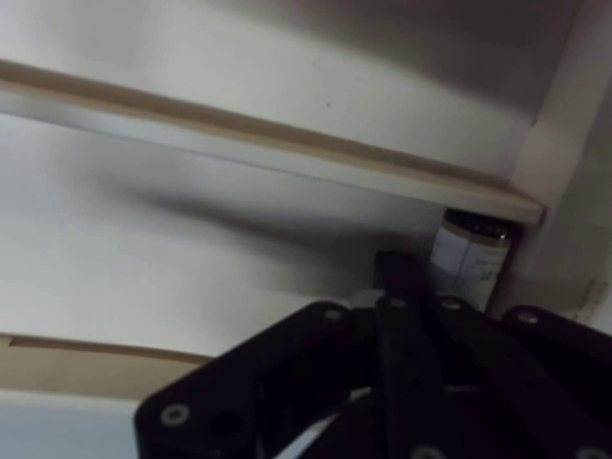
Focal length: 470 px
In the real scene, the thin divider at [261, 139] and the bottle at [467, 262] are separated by 80 millimetres, point to point.
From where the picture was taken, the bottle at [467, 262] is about 157 millimetres away.
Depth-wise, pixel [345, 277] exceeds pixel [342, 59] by 29 millimetres.
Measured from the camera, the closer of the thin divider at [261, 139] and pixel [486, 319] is pixel [486, 319].
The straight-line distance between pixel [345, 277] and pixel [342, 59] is 79 millimetres.
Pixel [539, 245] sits 155 millimetres from the camera.
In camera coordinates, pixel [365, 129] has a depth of 161 millimetres.
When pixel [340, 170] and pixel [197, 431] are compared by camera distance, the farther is pixel [340, 170].
